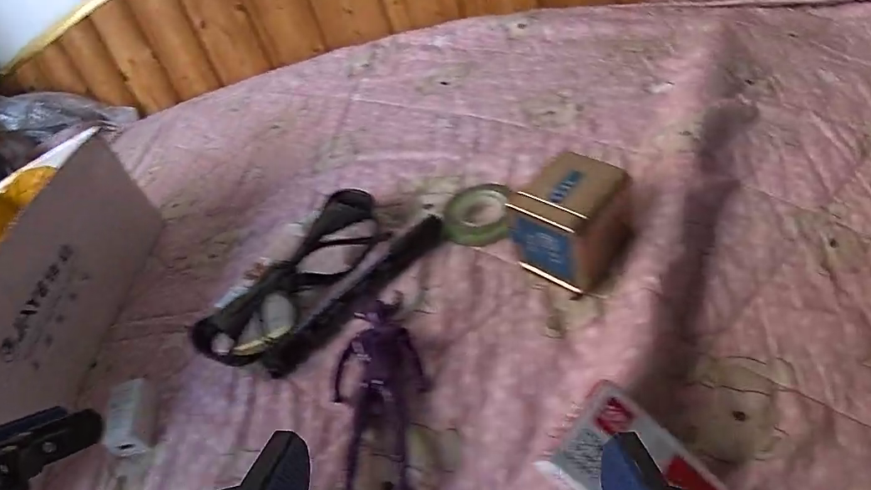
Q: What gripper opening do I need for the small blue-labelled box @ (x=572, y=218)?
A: Maybe 60 mm.
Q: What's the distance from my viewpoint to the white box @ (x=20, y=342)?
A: That's 261 mm.
